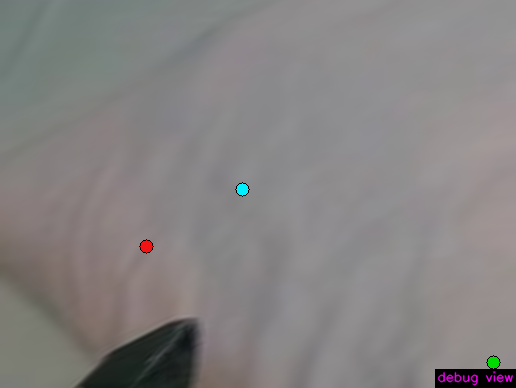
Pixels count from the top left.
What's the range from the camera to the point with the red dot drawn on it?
approx. 28.4 cm

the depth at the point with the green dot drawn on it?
approx. 22.9 cm

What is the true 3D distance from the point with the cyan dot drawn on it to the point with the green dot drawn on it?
approx. 10.5 cm

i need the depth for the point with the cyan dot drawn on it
approx. 27.7 cm

